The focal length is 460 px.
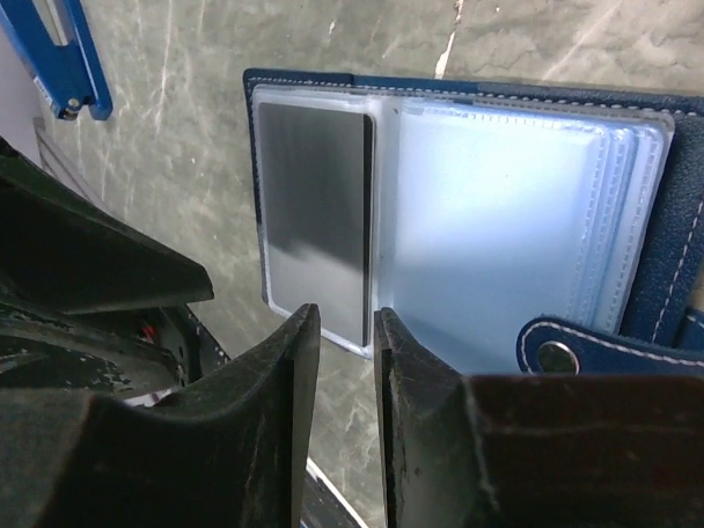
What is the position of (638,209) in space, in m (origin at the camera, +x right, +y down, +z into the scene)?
(0.060, -0.011, 0.092)

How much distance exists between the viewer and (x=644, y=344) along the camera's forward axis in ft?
0.29

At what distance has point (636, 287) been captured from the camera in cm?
9.9

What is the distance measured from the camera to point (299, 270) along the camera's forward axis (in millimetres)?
187

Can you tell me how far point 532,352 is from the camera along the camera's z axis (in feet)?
0.35

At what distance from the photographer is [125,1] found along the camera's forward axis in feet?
0.87

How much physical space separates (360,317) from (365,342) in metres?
0.01

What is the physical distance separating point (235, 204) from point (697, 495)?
8.89 inches

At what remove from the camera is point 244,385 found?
0.08m

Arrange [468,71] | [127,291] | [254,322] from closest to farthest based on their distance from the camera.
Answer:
[468,71] < [127,291] < [254,322]

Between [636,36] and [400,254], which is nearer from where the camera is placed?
[636,36]

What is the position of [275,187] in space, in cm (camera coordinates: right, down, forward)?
(-3.0, -3.0, 18.1)

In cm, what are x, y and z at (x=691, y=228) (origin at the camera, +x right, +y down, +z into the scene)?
(6.8, -0.7, 8.8)

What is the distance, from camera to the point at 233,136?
218mm

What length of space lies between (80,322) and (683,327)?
149 millimetres

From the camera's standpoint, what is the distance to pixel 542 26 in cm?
10.3

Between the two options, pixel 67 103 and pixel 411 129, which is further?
pixel 67 103

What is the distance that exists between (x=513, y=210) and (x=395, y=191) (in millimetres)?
40

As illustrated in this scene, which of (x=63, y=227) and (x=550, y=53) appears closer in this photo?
(x=550, y=53)

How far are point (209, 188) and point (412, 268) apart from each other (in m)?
0.15

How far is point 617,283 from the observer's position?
10.0cm

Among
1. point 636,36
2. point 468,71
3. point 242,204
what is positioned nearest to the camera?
point 636,36

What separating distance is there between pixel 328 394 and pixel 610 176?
16.4cm
